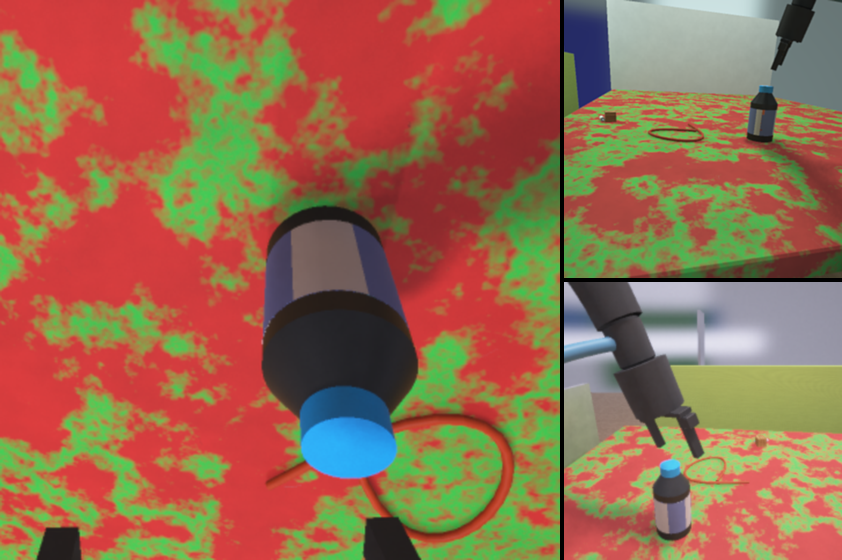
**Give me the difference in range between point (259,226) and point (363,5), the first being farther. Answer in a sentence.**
The additional distance from the camera to point (259,226), beyond point (363,5), is 58 mm.

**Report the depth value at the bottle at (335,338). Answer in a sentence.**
The bottle at (335,338) sits 190 mm from the camera.

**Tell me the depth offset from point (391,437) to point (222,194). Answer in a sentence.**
How much farther point (222,194) is than point (391,437) from the camera: 80 mm.

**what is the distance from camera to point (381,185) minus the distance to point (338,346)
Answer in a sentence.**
The difference in camera distance, point (381,185) minus point (338,346), is 66 mm.

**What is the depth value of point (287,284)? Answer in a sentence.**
The estimated depth of point (287,284) from the camera is 218 mm.

